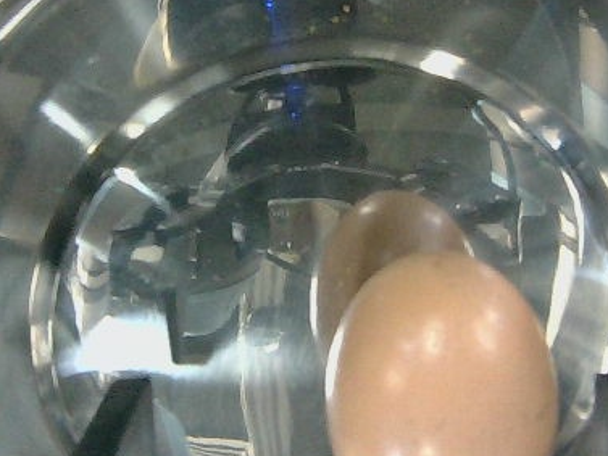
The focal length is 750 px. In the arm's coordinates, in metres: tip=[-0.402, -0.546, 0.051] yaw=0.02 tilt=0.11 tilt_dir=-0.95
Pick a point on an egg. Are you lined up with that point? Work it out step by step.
Egg: at (441, 387)
Spot straight below the gripper: (361, 367)
Gap right in the image ≈ 0.006 m
Gap up in the image ≈ 0.027 m (measured in the arm's xy plane; from this camera angle, the point appears below the landing spot)
Image right, in the arm's axes = (cos(yaw), sin(yaw)) = (cos(0.02), sin(0.02)) = (1.000, 0.020)
Image up, in the arm's axes = (-sin(yaw), cos(yaw)) = (-0.020, 1.000)
Move = gap right · image right + gap up · image up = 0.006 · (1.000, 0.020) + 0.027 · (-0.020, 1.000) = (0.005, 0.027) m
New position = tip + move = (-0.402, -0.546) + (0.005, 0.027) = (-0.397, -0.519) m
Length of the move = √(0.005² + 0.027²) = 0.027 m
Lined up (within 0.02 m)? 0.027 ≥ 0.02, so no
